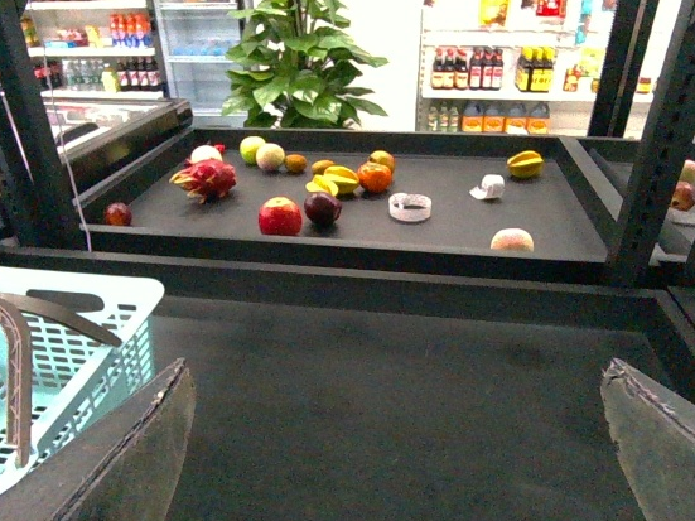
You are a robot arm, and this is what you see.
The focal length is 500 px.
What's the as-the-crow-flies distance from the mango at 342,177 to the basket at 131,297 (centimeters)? Roughly 76.3cm in a straight line.
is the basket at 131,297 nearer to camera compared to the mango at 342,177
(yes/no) Yes.
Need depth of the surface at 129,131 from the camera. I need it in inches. Looks like 52.4in.
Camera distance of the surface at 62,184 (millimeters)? 915mm.
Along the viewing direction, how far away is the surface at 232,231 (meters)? Somewhere near 1.115m.
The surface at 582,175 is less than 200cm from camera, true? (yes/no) Yes.
